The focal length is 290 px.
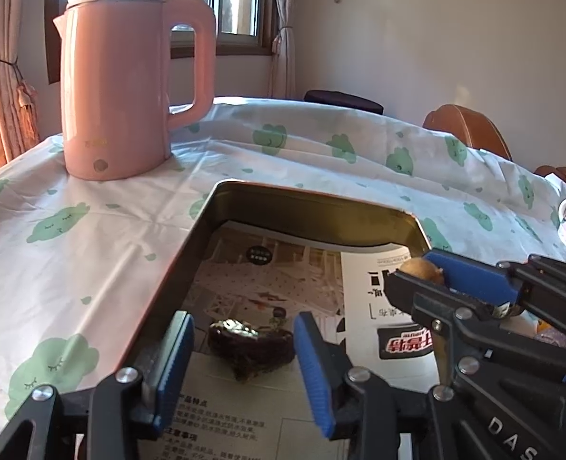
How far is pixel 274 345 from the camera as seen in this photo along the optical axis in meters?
0.130

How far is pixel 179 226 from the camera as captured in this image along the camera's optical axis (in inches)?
8.87

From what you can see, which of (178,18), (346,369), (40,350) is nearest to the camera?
(346,369)

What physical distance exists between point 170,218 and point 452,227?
0.957 feet

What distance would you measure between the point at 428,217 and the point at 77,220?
0.352m

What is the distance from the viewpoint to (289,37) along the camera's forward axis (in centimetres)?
192.3

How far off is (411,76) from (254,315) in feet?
8.321

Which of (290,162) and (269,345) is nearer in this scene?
(269,345)

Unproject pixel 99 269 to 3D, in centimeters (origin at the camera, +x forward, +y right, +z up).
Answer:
(17.2, -12.7, -2.6)

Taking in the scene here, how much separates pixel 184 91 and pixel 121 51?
1280 mm

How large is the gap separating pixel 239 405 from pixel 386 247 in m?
0.160

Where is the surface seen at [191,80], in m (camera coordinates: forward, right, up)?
(1.342, -0.458, 0.800)

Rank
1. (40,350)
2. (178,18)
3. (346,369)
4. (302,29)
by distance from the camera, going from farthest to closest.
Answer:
1. (302,29)
2. (178,18)
3. (40,350)
4. (346,369)

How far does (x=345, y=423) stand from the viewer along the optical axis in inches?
2.47

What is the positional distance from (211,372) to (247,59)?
2065 millimetres

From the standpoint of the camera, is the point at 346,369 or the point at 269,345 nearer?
the point at 346,369

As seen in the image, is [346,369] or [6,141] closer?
[346,369]

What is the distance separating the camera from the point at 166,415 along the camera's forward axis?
66mm

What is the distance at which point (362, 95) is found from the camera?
2.249m

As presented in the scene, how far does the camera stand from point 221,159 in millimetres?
337

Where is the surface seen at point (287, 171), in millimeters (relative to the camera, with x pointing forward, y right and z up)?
(326, 6, 66)

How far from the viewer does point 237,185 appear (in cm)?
20.7

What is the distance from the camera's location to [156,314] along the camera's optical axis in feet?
0.382
